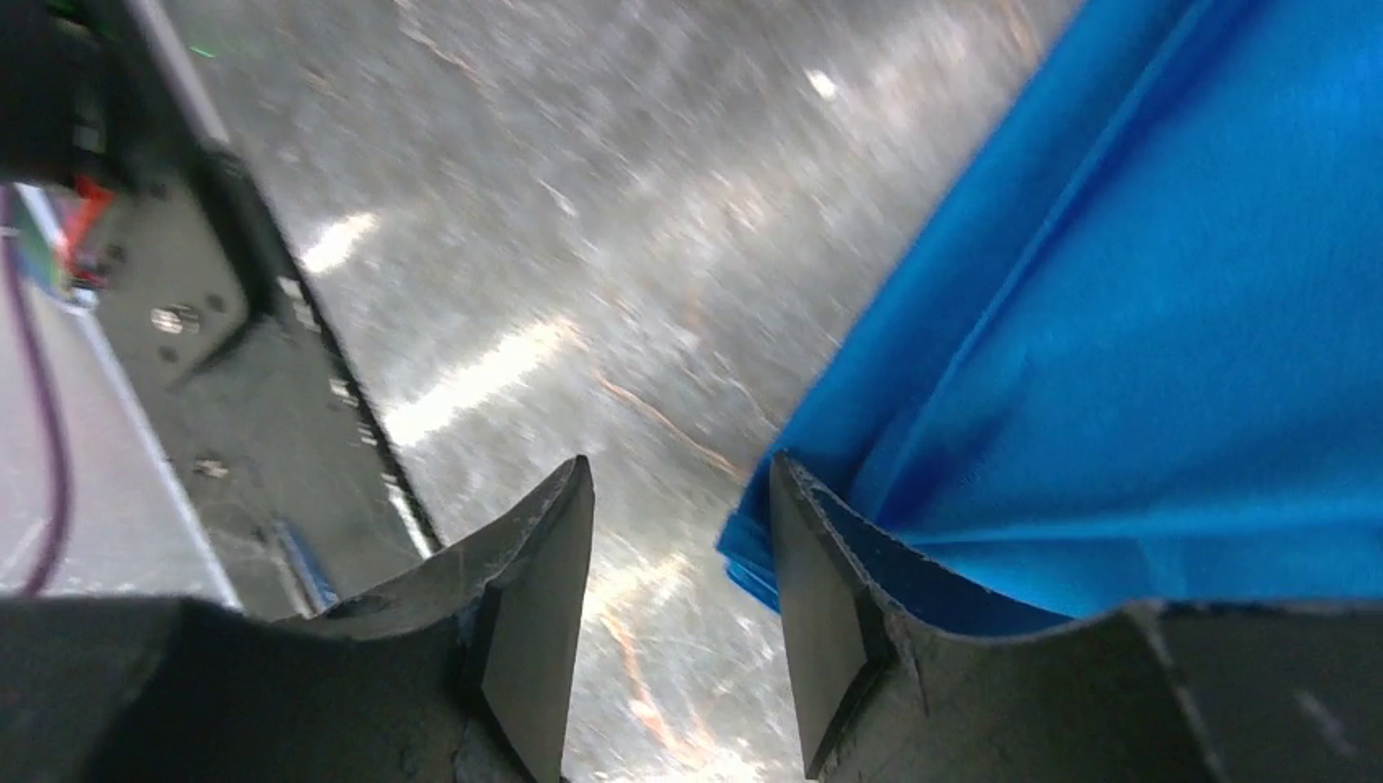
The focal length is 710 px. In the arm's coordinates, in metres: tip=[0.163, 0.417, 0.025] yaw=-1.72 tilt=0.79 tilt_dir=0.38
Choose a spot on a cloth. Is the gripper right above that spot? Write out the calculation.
Cloth: at (1086, 415)
Where the gripper would land: (710, 453)
Gap right in the image: about 0.075 m
Gap up in the image: about 0.019 m
Image right, in the arm's axes = (cos(yaw), sin(yaw)) = (cos(-1.72), sin(-1.72)) = (-0.149, -0.989)
Image up, in the arm's axes = (-sin(yaw), cos(yaw)) = (0.989, -0.149)
Move = gap right * image right + gap up * image up = 0.075 * (-0.149, -0.989) + 0.019 * (0.989, -0.149) = (0.008, -0.077) m
Goal = tip + move = (0.163, 0.417) + (0.008, -0.077) = (0.171, 0.340) m
Length of the move = sqrt(0.008^2 + (-0.077)^2) = 0.077 m
Lined up (within 0.02 m)? 0.077 >= 0.02, so no
